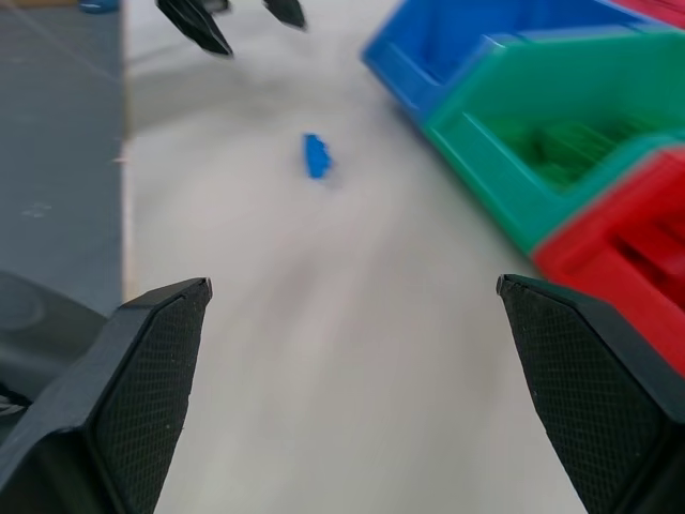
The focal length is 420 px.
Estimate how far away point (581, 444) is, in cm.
7.0
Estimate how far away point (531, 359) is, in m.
0.089
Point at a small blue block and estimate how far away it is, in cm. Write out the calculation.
Pixel: (317, 157)
Endpoints: (314, 135), (321, 178)
Apparent span = √((321 − 314)² + (178 − 135)²) = 44 px
Real span ≈ 2.9 cm
Distance = focal length × real span / apparent span = 420 × 2.9 / 44 = 27.7 cm
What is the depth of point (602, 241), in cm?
18.6
